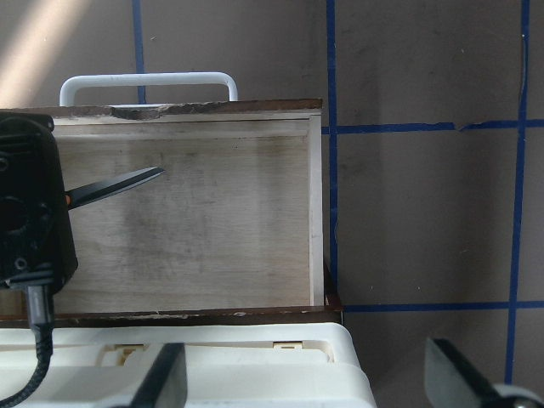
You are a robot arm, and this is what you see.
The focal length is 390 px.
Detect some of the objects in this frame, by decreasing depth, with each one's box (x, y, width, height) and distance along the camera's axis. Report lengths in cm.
- wooden drawer: [31, 99, 293, 215], 40.1 cm
- white plastic handle: [60, 72, 178, 34], 36.5 cm
- black knife: [65, 167, 99, 43], 27.3 cm
- white plastic container: [0, 323, 376, 85], 26.0 cm

